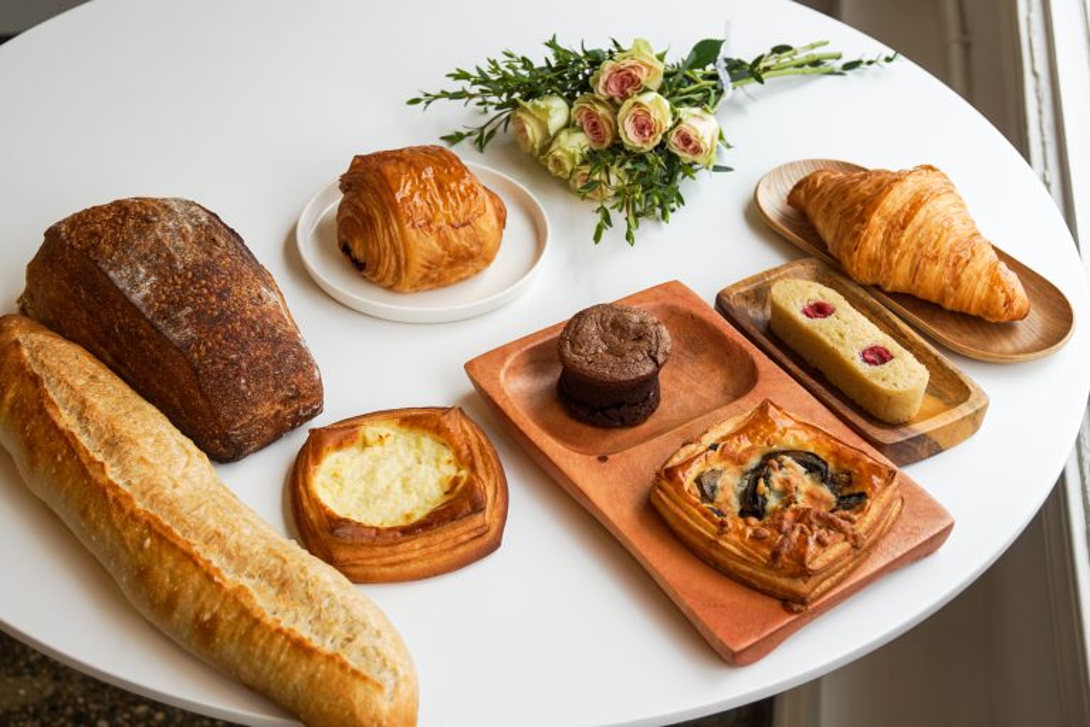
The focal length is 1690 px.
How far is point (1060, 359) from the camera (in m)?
1.071
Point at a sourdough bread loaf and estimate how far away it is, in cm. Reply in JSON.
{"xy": [178, 320], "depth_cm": 94.0}
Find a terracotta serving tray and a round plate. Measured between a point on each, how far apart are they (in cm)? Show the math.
Terracotta serving tray: at (645, 447), depth ≈ 96.8 cm
Round plate: at (437, 300), depth ≈ 107.2 cm
Gap in the image plane ≈ 15.3 cm
Depth gap = 107.2 − 96.8 = 10.4 cm
Total distance = √(gap in the image plane² + depth gap²) = √(15.3² + 10.4²) = 18.5 cm
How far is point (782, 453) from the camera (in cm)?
94.6
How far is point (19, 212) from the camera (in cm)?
109.4
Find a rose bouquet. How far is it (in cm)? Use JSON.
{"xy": [622, 114], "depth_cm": 113.0}
